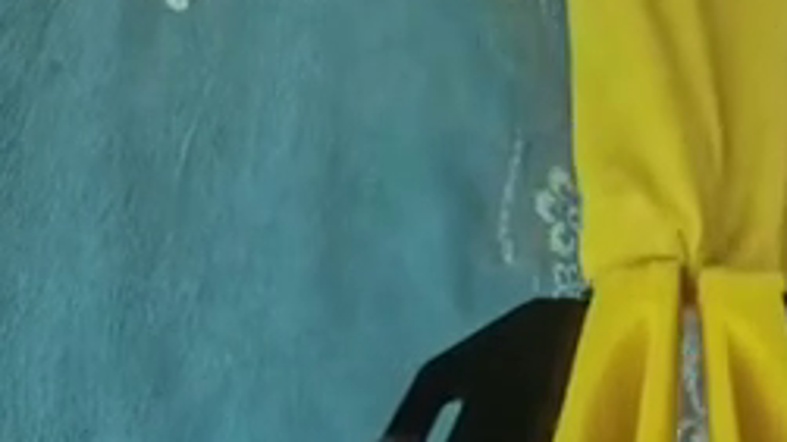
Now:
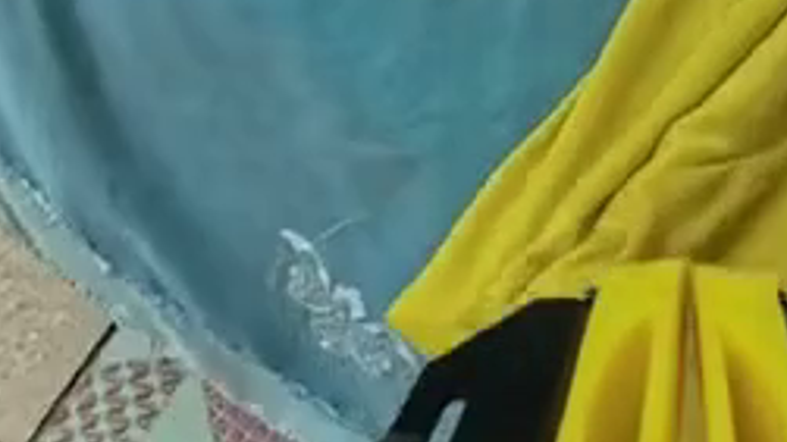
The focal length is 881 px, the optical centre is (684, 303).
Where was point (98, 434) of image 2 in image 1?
out of view
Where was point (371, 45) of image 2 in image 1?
out of view
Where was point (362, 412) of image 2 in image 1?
out of view
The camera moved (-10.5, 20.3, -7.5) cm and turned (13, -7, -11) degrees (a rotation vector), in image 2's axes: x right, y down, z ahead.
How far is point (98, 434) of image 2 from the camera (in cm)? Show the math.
In image 1: out of view, so can't triangulate
Depth ≈ 73.8 cm
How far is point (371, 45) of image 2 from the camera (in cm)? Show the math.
In image 1: out of view, so can't triangulate
Depth ≈ 29.8 cm
